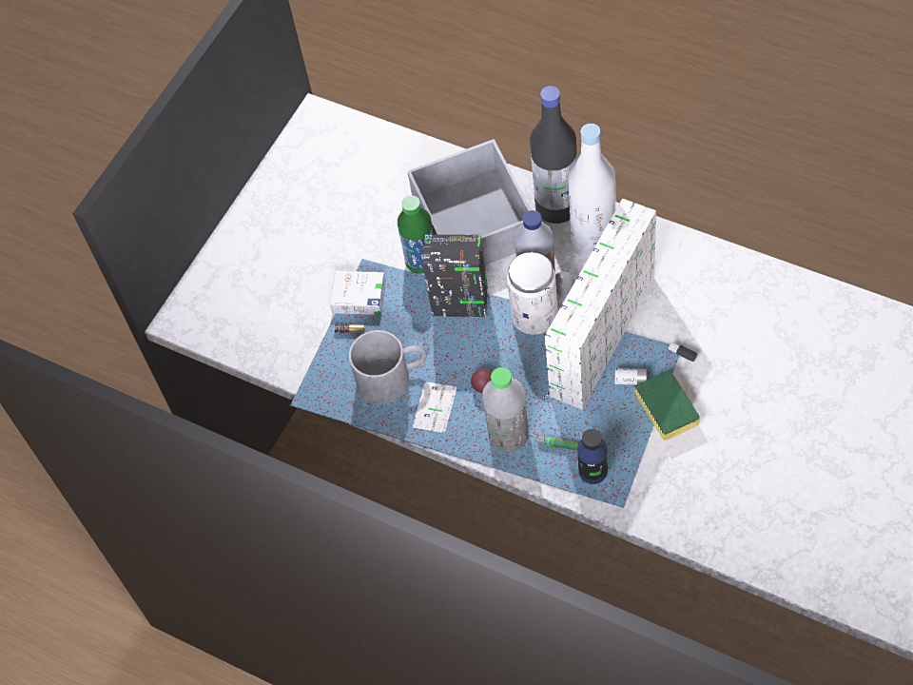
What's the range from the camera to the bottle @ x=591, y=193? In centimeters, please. around 259 centimeters
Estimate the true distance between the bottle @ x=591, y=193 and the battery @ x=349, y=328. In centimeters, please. around 46 centimeters
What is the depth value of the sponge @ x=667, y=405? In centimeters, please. around 256 centimeters
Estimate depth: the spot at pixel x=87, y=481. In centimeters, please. around 260 centimeters
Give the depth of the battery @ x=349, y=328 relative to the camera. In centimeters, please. around 270 centimeters
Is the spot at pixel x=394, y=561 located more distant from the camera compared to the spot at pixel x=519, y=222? no
